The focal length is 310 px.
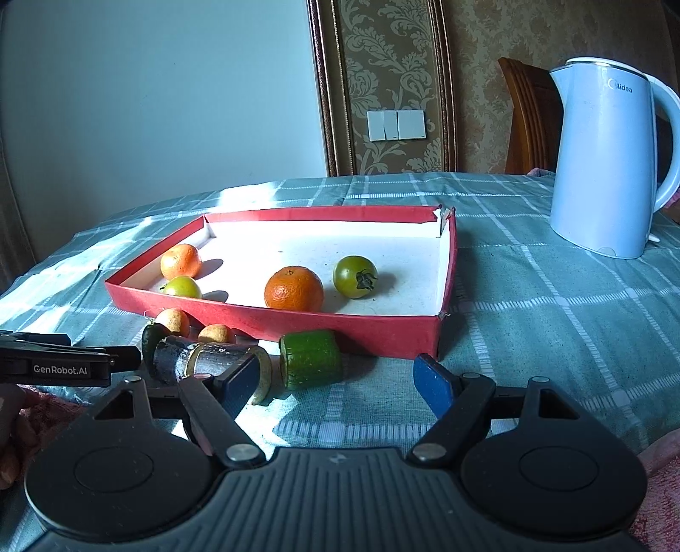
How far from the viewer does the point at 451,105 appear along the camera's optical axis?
81.7cm

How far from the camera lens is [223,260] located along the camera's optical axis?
0.347 metres

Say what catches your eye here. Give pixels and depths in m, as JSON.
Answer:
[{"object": "shallow red cardboard tray", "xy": [382, 336], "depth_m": 0.182}]

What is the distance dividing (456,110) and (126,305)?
992 mm

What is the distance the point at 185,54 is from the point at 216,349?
968mm

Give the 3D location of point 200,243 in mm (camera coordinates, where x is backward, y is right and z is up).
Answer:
(-404, -185, 53)

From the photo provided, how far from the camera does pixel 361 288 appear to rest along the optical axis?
23.8 centimetres

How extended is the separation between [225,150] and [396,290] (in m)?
0.816

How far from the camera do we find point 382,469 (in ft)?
0.168

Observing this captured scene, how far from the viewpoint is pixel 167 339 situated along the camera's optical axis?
0.181 m

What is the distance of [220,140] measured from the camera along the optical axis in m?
0.838

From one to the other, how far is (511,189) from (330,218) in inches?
14.74

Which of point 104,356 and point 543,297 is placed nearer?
point 104,356

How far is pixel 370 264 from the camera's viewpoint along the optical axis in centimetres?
24.6

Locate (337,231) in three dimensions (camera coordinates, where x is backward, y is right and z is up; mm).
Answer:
(-360, 2, 58)

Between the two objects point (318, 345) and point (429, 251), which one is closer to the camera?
point (318, 345)

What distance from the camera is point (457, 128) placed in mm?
906
